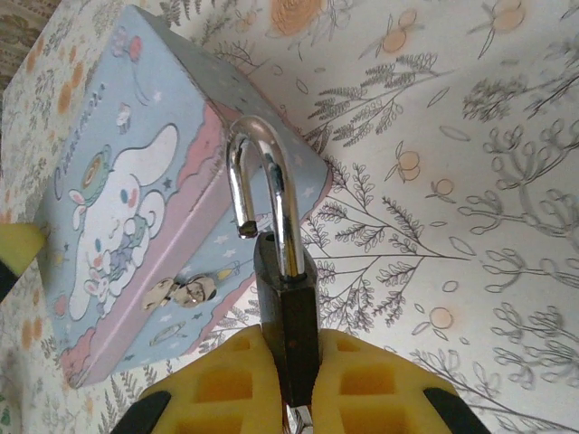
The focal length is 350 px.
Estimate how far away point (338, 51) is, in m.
0.189
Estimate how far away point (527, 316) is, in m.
0.128
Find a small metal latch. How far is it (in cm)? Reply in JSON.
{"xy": [200, 288], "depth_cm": 17.5}
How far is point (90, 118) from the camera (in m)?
0.198
